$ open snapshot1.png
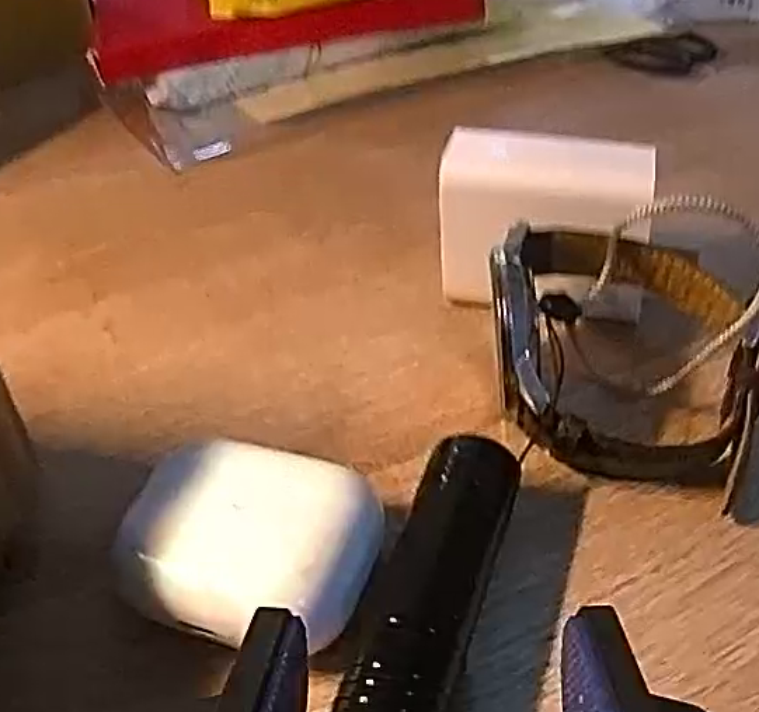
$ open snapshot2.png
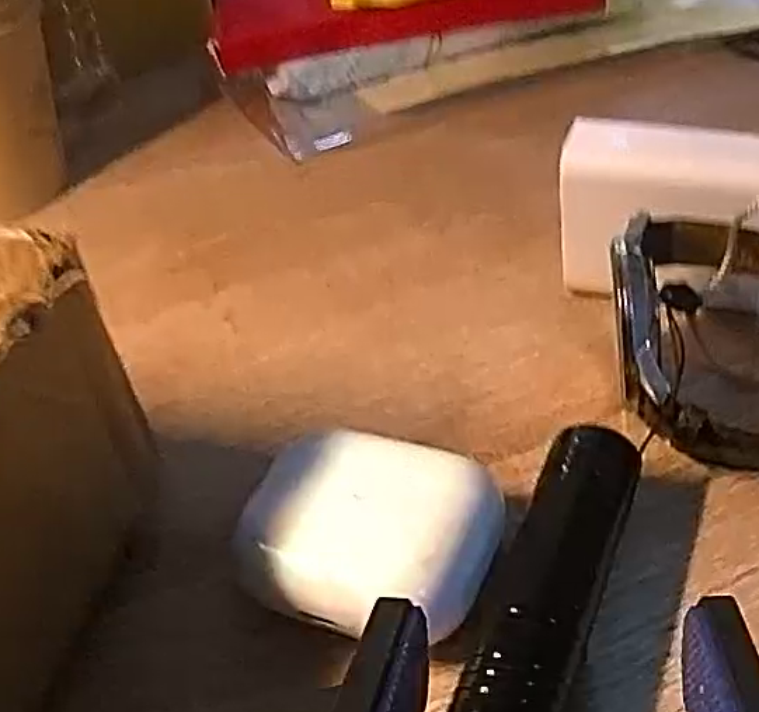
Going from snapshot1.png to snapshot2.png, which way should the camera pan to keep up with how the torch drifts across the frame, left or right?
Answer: Right
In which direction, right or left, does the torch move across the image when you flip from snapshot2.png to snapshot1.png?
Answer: Left
